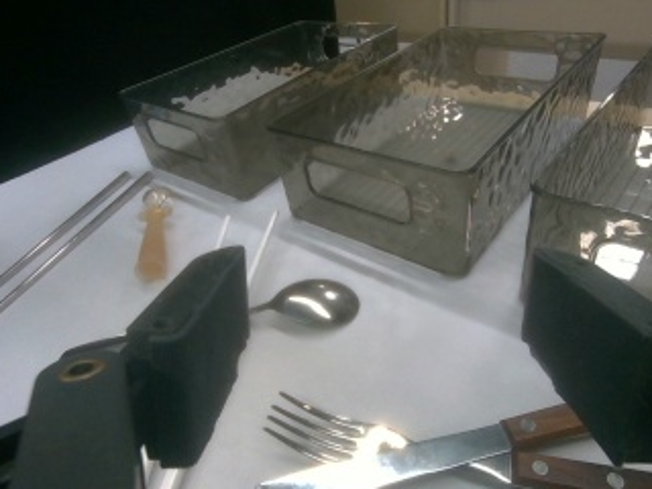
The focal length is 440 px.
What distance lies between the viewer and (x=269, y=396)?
9.05 inches

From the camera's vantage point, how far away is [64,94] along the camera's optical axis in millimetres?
629

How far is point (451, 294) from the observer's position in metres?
0.265

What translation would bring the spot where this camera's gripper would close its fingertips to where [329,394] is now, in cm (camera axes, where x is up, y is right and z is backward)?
(-6.9, -1.2, -11.3)

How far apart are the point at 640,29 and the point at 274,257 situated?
0.892 m

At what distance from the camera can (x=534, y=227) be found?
0.707 feet

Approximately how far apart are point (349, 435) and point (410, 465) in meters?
0.033

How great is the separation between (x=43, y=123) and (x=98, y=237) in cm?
35.9

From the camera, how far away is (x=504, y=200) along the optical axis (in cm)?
28.6

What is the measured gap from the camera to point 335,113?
0.362 metres

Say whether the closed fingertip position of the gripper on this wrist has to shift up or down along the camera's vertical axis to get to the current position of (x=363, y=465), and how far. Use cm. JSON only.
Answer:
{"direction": "down", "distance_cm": 8.9}

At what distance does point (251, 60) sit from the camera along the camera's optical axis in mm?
525

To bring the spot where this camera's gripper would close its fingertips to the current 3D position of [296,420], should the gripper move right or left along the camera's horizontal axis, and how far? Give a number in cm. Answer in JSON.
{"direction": "left", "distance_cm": 2.8}

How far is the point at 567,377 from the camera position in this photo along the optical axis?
0.271 ft

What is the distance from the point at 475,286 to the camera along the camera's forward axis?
0.267 meters

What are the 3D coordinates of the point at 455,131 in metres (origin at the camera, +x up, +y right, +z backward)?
(0.110, 0.126, -0.426)

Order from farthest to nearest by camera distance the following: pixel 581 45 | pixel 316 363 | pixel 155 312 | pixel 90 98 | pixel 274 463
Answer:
pixel 90 98, pixel 581 45, pixel 316 363, pixel 274 463, pixel 155 312

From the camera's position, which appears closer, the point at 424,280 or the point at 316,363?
the point at 316,363

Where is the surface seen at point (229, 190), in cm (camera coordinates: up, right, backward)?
(4.7, -8.3, -38.8)

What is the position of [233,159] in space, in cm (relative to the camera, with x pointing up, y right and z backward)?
(6.8, -7.4, -36.1)

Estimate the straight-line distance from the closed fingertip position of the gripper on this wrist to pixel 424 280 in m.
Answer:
0.174

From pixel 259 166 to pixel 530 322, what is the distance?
315 mm

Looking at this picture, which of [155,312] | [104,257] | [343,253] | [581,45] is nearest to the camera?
[155,312]

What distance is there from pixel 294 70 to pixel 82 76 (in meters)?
0.307

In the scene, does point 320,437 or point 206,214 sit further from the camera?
point 206,214

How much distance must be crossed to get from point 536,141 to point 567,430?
0.199 m

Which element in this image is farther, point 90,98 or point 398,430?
point 90,98
